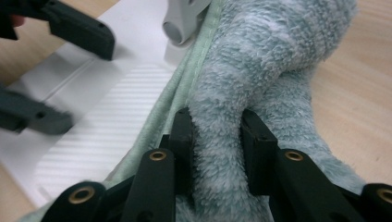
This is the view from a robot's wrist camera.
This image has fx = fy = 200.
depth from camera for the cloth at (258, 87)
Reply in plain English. It's 82 millimetres away.
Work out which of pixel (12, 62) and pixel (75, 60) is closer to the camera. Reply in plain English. It looks like pixel (75, 60) is nearer.
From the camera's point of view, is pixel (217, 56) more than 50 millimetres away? yes
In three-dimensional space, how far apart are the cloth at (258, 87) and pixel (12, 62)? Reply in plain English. My estimate is 204 millimetres.
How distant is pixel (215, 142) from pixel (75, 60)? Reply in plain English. Around 127 millimetres.
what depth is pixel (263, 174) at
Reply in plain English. Looks like 70 millimetres.
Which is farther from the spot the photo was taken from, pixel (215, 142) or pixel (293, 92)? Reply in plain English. Pixel (293, 92) is deeper.
